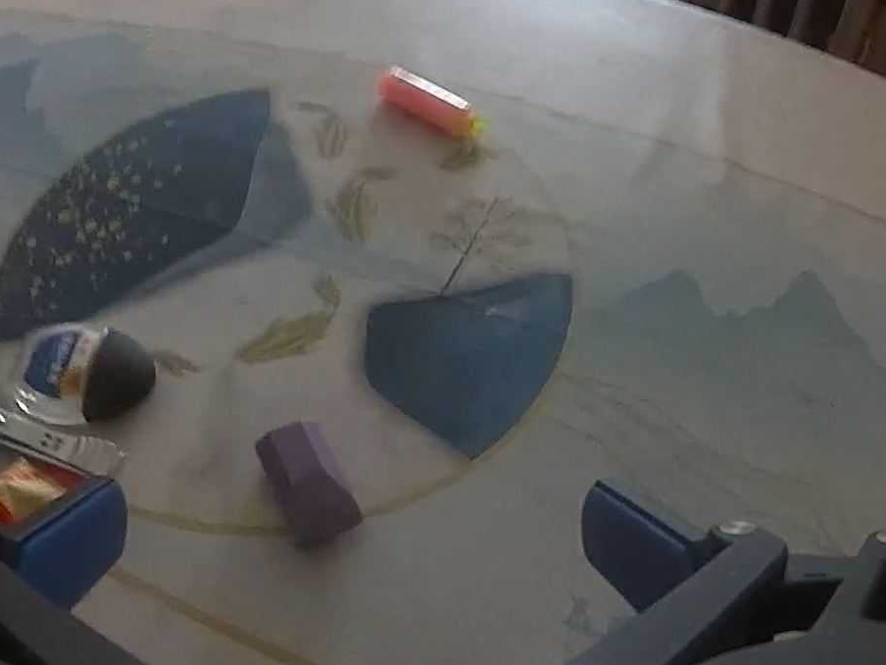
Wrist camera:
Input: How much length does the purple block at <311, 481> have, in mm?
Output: 38
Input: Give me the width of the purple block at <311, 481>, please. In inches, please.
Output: 0.8
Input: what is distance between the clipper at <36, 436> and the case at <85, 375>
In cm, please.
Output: 2.7
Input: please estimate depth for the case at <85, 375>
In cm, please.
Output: 23.4
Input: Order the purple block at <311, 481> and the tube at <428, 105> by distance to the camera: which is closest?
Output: purple block
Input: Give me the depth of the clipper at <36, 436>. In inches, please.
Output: 9.0
